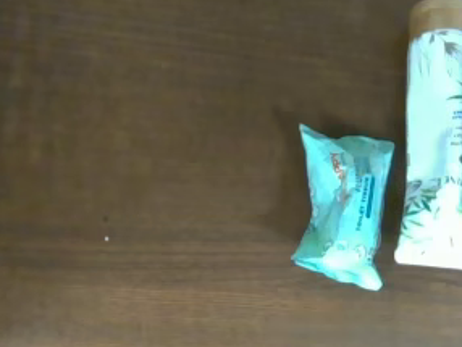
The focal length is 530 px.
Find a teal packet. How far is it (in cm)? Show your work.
Position in the image: (349, 160)
Opposite edges: (335, 278), (347, 137)
Apparent size = √((347 - 335)² + (278 - 137)²) = 142 px
Actual size ≈ 11.1 cm
Distance = focal length × actual size / apparent size = 530 × 11.1 / 142 = 41.4 cm
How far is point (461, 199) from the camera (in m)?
0.395
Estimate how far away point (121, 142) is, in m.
0.413
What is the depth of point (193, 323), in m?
0.416
